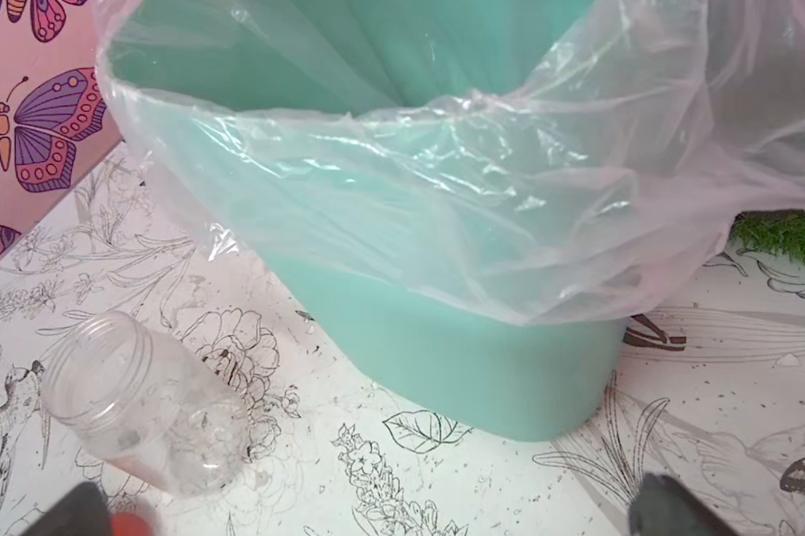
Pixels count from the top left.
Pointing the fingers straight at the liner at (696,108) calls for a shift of 8 cm right and 5 cm up.
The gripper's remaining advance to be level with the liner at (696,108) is 7 cm.
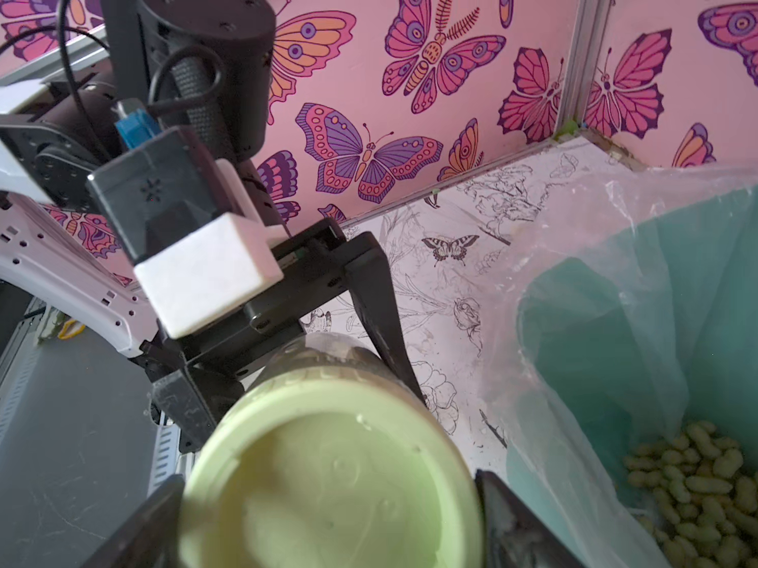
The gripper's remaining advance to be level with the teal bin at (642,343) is 13 cm.
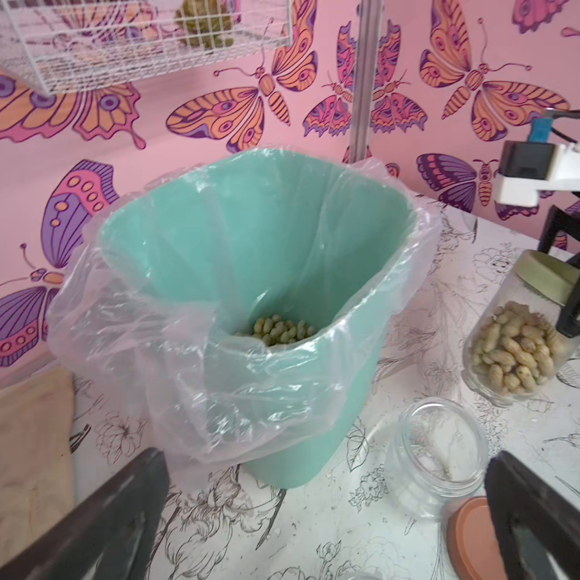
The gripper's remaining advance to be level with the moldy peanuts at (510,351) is 19 cm.
